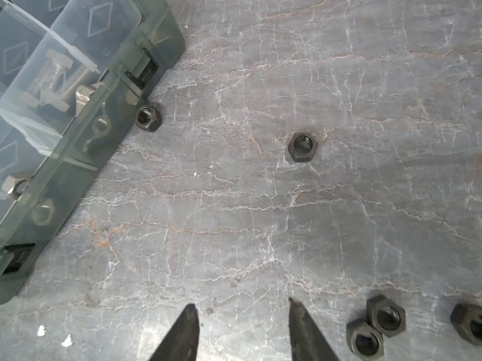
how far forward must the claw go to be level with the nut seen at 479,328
2.8 cm
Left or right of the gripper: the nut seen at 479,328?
right
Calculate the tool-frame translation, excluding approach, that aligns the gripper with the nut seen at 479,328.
right: 15.3 cm, down: 5.3 cm
